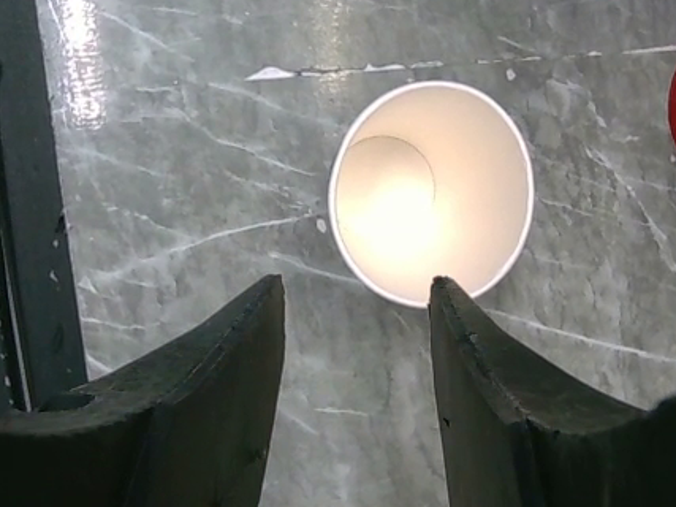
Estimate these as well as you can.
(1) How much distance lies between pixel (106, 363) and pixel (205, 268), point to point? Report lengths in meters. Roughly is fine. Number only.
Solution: 0.07
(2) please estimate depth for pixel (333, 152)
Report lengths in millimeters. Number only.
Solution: 349
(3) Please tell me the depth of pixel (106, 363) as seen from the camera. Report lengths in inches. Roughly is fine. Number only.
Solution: 14
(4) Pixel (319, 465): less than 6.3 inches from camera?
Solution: no
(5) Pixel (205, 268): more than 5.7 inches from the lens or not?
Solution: yes
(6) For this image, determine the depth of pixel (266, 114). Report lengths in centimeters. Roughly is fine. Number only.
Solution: 34
